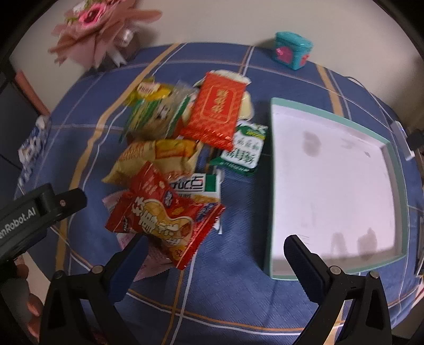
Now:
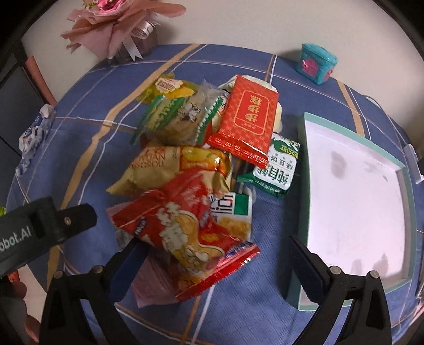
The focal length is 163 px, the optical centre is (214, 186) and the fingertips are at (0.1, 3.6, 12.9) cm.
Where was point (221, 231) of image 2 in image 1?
[187, 203]
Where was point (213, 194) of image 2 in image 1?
[184, 175]
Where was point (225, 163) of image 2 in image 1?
[193, 149]
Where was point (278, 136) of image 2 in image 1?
[246, 121]
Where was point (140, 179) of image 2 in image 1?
[126, 169]
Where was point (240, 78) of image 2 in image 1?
[210, 75]
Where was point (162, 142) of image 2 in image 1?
[143, 138]
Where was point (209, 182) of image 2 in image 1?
[178, 166]
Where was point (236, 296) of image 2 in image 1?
[215, 266]
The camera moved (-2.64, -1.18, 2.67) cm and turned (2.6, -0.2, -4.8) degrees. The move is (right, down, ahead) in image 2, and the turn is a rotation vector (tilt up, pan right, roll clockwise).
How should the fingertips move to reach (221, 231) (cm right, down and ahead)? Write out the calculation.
Same point in image 1: (187, 203)
Lens distortion: small
Without the rotation = (187, 203) rotated by (-2.6, 0.2, 4.8) degrees = (186, 208)
Shift in x = 186 − 221 = -35 px
Pixels from centre = 186 − 214 = -28 px
Depth = (focal length × move right − pixels from centre × move ahead) ÷ shift = (163 × (-2.64) − (-28) × 2.67) ÷ (-35) = (-430.32 − (-74.76)) ÷ (-35) = -355.56 ÷ (-35) = 10.2 cm
Right of the camera = (x − centre x) × depth ÷ focal length = (221 − 214) × 10.2 ÷ 163 = 0.4 cm
Down from the camera = (y − centre y) × depth ÷ focal length = (231 − 186) × 10.2 ÷ 163 = 2.8 cm
From the fingertips = (right, down, depth) − fingertips = (0.4, 2.8, 10.2) − (0.1, 3.6, 12.9) = (0.3, -0.8, -2.7) cm
Would the fingertips close on that exact spot? maybe
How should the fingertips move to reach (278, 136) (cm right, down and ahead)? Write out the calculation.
Same point in image 1: (246, 121)
Lens distortion: too large to triangulate
Depth ≈ 16.7 cm
Right of the camera ≈ 7.2 cm
Down from the camera ≈ -5.7 cm
From the fingertips = (right, down, depth) − fingertips = (7.2, -5.7, 16.7) − (0.1, 3.6, 12.9) = (7.1, -9.3, 3.8) cm
Would the fingertips close on that exact spot? no
